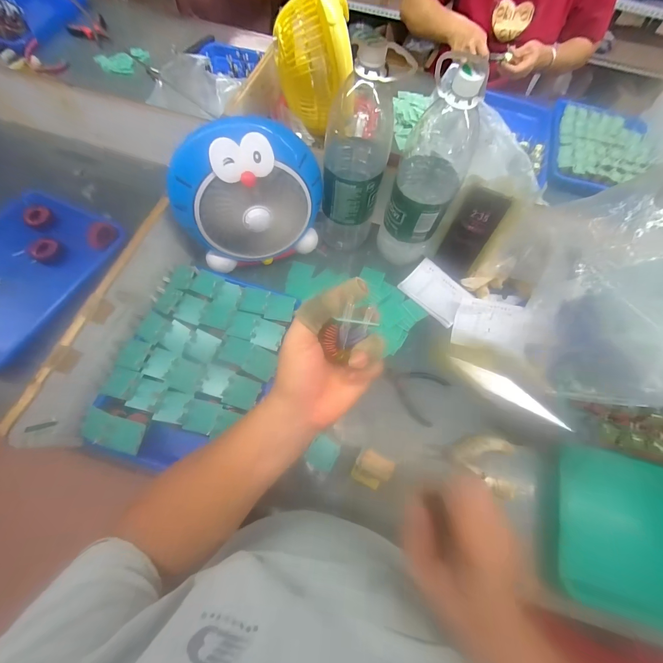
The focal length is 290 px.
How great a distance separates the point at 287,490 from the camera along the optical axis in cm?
47.5

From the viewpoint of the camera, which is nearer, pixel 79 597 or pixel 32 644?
pixel 32 644

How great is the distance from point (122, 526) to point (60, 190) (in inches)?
28.35

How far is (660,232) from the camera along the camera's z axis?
427mm

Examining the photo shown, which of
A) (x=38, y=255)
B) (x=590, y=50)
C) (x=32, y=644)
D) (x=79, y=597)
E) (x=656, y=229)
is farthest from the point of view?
(x=590, y=50)

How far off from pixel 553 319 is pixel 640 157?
636mm

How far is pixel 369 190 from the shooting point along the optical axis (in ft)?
1.580

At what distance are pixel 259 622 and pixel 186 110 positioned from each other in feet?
2.553

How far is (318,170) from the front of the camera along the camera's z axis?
0.461 meters

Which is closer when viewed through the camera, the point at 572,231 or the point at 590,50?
the point at 572,231

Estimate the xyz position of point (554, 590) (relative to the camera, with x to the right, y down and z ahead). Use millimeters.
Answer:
(333, 387, 432)

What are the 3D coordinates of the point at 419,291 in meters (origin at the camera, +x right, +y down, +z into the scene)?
(0.177, -0.080, 0.580)

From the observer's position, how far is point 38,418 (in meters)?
0.367

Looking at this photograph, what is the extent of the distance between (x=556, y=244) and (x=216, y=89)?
68.9 centimetres

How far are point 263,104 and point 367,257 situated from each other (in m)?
0.471

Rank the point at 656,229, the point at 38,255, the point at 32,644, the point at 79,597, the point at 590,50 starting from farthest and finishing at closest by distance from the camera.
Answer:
the point at 590,50 → the point at 38,255 → the point at 656,229 → the point at 79,597 → the point at 32,644

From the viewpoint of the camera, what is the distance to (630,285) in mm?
438

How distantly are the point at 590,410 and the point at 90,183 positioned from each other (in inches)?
43.34

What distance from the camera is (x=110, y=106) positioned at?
641 millimetres

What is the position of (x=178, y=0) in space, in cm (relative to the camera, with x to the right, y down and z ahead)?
(-57.7, -125.2, 109.3)

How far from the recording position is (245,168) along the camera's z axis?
0.404 metres

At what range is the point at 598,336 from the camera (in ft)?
1.487
